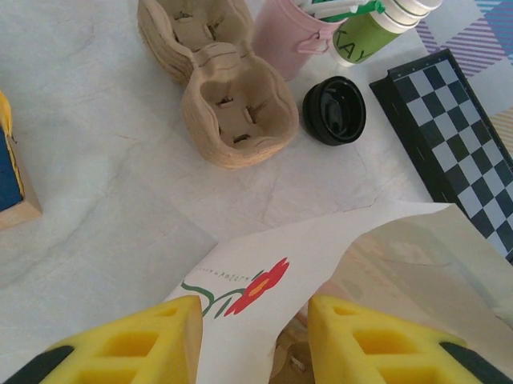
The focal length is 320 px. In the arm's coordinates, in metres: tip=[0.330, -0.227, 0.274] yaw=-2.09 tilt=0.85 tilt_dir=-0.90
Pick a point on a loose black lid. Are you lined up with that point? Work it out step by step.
Loose black lid: at (334, 110)
Going straight down, the gripper lands at: (154, 302)
Error right in the image ~ 0.213 m
Error up in the image ~ 0.248 m
Image right, in the arm's axes = (cos(yaw), sin(yaw)) = (cos(-2.09), sin(-2.09)) = (-0.496, -0.868)
Image up, in the arm's axes = (-sin(yaw), cos(yaw)) = (0.868, -0.496)
Move = error right * image right + error up * image up = 0.213 * (-0.496, -0.868) + 0.248 * (0.868, -0.496) = (0.110, -0.308) m
New position = tip + move = (0.330, -0.227) + (0.110, -0.308) = (0.440, -0.535) m
Length of the move = sqrt(0.110**2 + (-0.308)**2) = 0.327 m
Lined up (within 0.02 m)? 0.327 >= 0.02, so no
